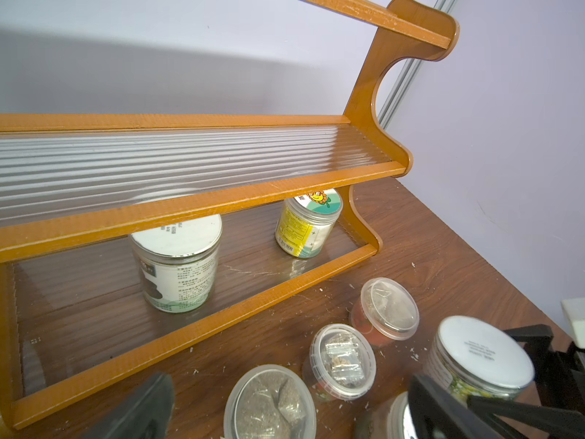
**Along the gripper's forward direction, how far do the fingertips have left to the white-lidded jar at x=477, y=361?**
105 mm.

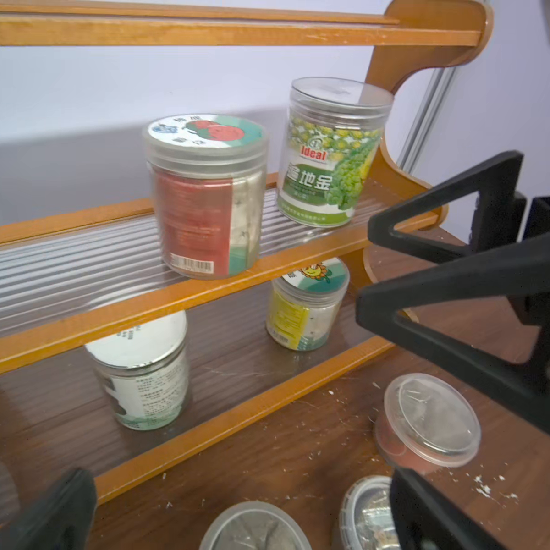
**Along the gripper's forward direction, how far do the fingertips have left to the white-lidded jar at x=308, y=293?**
220 mm.

